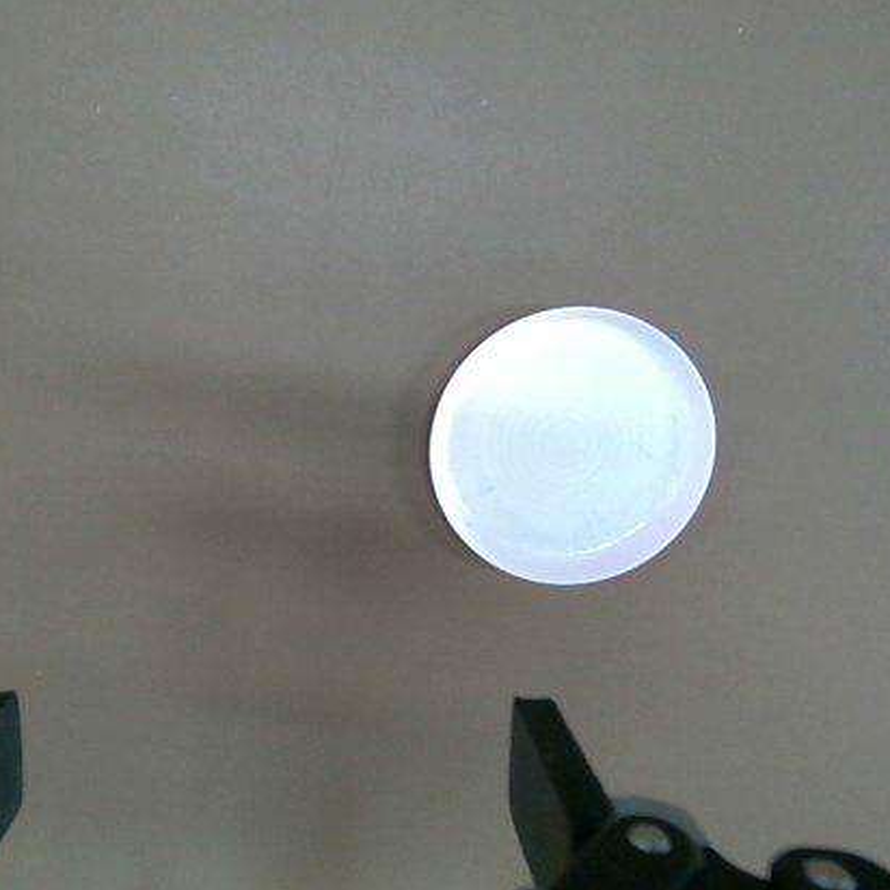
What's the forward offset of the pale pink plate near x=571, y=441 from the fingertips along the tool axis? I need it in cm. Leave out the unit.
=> 39.1
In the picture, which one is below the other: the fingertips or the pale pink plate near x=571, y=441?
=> the fingertips
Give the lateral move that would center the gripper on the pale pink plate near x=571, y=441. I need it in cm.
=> right: 17.5
